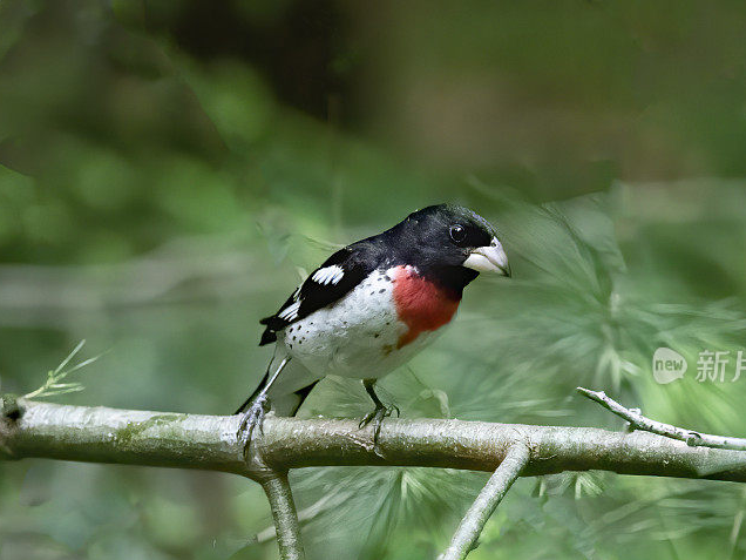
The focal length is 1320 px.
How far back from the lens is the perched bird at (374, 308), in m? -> Roughly 0.692 meters.
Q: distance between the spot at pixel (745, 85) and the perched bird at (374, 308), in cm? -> 34.0 centimeters or so.
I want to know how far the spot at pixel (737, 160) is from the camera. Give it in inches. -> Somewhere near 36.4 inches.
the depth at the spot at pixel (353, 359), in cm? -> It's 70.3 centimeters away.
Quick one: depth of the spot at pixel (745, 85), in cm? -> 87.9 centimeters or so.
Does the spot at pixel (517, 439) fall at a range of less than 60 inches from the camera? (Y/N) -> Y.
